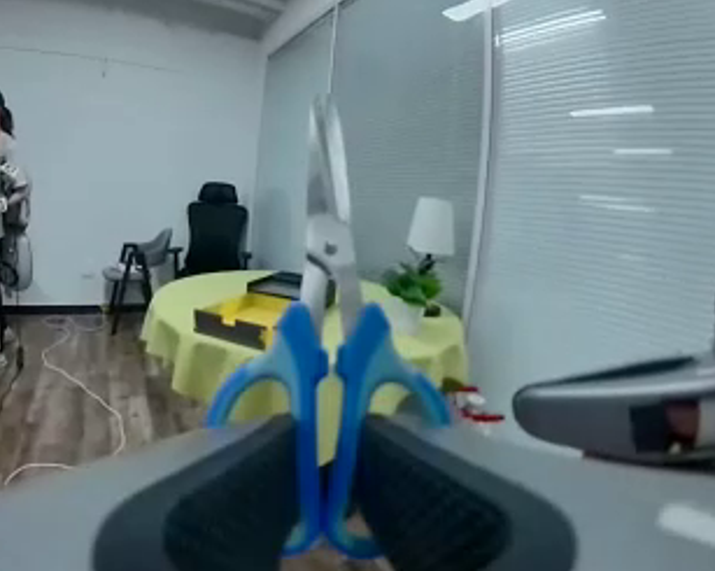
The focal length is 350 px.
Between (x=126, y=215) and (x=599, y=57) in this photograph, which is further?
(x=126, y=215)

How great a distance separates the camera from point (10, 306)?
6.754 ft

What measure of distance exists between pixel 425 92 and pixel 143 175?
7.734 ft

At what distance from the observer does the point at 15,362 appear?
151.7cm

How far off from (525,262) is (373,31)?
1.425m

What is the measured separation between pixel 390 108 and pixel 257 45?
2.147 meters

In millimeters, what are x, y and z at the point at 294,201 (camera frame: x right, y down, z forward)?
(-426, -572, 2314)

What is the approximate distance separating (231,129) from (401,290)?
2.667 metres

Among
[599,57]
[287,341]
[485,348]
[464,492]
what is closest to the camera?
[464,492]

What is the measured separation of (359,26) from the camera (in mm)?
1663

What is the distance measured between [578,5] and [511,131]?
0.480 m

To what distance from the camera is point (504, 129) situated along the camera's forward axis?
1.121m

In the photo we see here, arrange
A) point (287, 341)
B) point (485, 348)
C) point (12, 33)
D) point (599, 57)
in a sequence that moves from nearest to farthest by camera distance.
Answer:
point (287, 341), point (599, 57), point (485, 348), point (12, 33)

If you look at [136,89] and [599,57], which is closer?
[599,57]

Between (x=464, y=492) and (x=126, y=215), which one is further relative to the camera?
(x=126, y=215)

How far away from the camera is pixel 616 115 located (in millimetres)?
831

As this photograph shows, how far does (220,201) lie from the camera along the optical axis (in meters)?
2.788

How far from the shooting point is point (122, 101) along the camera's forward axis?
222.8cm

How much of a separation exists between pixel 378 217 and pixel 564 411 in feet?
5.152

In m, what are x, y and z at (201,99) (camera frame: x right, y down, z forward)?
(-1.346, -1.618, 2.594)

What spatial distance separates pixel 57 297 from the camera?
7.501 feet

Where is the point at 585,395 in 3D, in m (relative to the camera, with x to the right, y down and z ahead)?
(0.101, 0.050, 0.144)

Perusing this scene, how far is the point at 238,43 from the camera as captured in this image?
264.7cm
